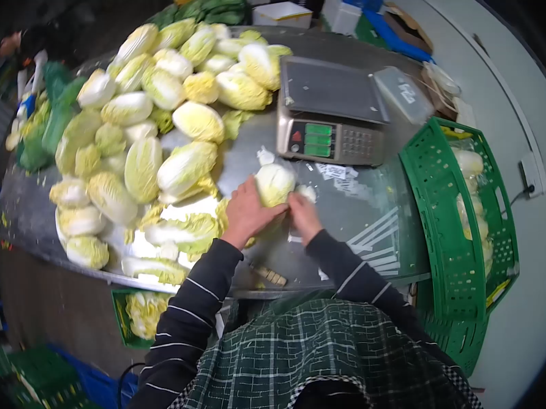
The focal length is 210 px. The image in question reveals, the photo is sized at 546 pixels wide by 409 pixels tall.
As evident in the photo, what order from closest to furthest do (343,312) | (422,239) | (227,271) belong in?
(343,312), (227,271), (422,239)

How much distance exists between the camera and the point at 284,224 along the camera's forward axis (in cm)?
53.9

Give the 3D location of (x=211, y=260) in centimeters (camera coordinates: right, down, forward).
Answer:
(-10.4, 9.6, 33.8)

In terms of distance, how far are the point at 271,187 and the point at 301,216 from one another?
10.3 centimetres

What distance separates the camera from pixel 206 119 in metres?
0.490

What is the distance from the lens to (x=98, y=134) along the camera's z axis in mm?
417

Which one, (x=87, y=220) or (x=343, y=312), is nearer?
(x=343, y=312)

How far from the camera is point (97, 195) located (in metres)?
0.397

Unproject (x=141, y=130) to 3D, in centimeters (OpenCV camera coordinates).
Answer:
(-38.2, -21.8, 49.6)

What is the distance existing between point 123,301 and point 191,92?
1204 mm

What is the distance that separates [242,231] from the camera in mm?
373

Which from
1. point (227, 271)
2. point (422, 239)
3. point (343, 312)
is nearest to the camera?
point (343, 312)

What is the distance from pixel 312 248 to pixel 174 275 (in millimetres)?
350

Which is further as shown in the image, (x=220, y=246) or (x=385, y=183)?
(x=385, y=183)

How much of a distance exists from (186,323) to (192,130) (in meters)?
0.453

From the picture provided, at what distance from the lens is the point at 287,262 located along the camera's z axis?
20.93 inches

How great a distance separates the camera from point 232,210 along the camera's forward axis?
16.12 inches

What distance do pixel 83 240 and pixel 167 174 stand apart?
317mm

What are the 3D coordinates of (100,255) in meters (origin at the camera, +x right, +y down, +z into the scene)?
(-0.459, 0.136, 0.406)

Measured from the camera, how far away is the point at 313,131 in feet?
1.795

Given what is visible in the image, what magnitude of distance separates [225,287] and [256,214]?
0.147 metres

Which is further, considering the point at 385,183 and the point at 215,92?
the point at 385,183

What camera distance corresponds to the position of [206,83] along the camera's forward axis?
18.30 inches
